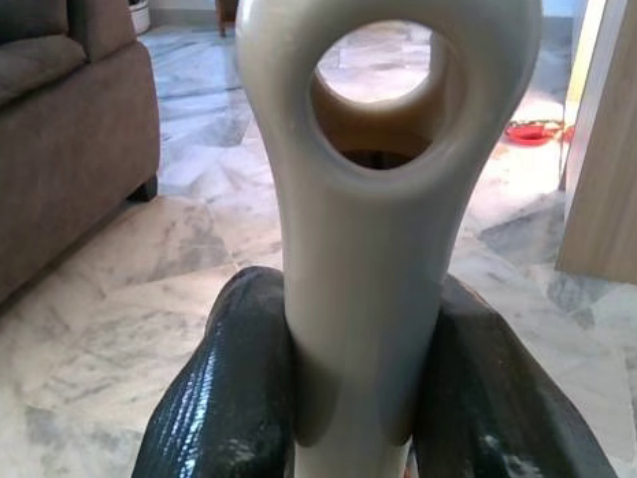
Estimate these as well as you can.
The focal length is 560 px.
### Can you tell how far the spot at pixel (160, 345) is from the camera, in cm? Leave out the unit.
119.0

### What depth would a depth sensor at the camera report for the spot at pixel (506, 17), in cm? Leave out the unit.
8.3

### Depth reading at the spot at pixel (566, 343), in cm? Leave out the unit.
114.4

### Would you say the spot at pixel (111, 341) is behind the spot at pixel (15, 423), depth-wise, from the camera's view? (Y/N)
Y

